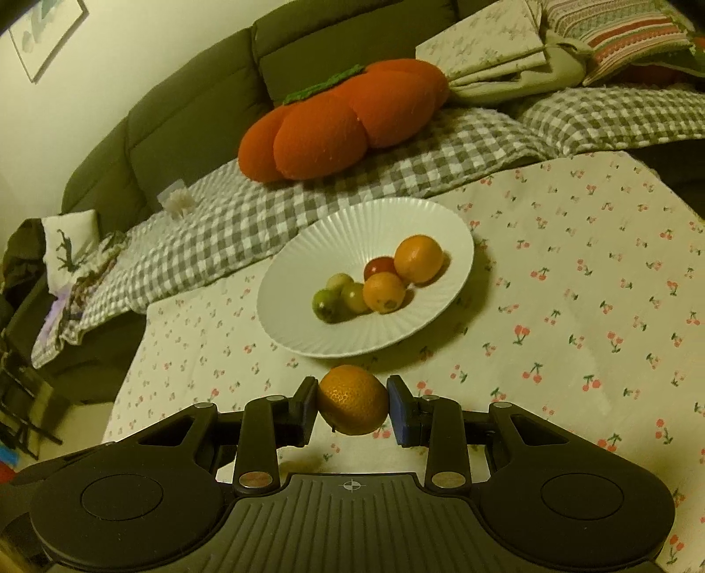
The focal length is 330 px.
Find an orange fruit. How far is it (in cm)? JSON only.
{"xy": [351, 400], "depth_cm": 12.3}
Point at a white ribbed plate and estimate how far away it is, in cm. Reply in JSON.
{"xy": [339, 243], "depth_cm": 36.3}
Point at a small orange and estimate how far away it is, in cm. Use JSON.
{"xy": [383, 291], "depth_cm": 26.4}
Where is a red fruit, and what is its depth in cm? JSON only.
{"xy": [383, 263], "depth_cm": 29.1}
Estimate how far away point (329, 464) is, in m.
0.220
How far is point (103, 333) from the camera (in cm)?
62.2
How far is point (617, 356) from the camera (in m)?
0.173
